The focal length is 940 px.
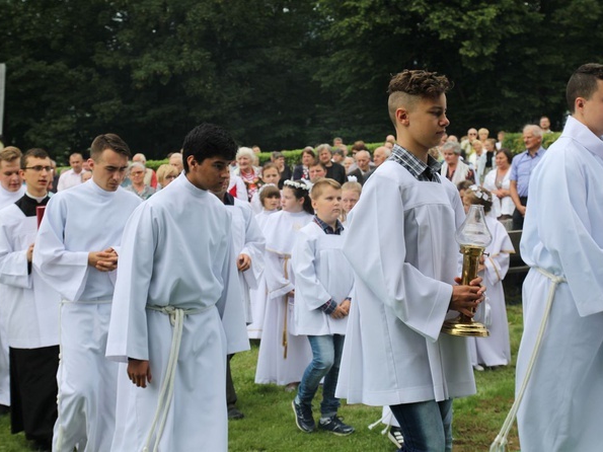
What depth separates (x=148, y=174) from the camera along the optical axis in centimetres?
1459

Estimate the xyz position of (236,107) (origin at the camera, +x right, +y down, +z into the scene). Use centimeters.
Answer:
(-326, -593, 4710)

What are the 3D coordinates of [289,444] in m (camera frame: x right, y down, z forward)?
(-0.10, 1.76, 7.55)

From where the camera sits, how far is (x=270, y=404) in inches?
355

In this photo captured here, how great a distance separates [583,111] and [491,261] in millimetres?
5152

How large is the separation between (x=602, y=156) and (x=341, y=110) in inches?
1542

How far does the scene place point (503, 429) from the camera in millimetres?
5070

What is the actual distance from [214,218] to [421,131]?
1.53 m

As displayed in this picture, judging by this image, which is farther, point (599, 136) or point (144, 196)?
point (144, 196)

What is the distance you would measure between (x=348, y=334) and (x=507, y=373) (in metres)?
5.88

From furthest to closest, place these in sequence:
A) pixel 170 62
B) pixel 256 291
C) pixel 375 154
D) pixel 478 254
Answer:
pixel 170 62
pixel 375 154
pixel 256 291
pixel 478 254

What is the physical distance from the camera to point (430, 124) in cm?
458

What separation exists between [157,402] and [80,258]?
5.68 ft

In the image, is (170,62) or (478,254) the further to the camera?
(170,62)

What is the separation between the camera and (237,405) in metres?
9.05

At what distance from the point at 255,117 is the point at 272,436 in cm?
4024

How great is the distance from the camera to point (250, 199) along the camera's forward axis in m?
14.1

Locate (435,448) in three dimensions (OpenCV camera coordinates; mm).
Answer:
(628, 1044, 4392)

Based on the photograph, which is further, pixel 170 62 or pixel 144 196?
pixel 170 62

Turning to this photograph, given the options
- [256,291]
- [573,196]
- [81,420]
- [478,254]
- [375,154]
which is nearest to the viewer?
[478,254]

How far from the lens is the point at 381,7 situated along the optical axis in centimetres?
3903

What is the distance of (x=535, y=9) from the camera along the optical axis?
1536 inches

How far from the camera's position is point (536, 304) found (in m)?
5.54
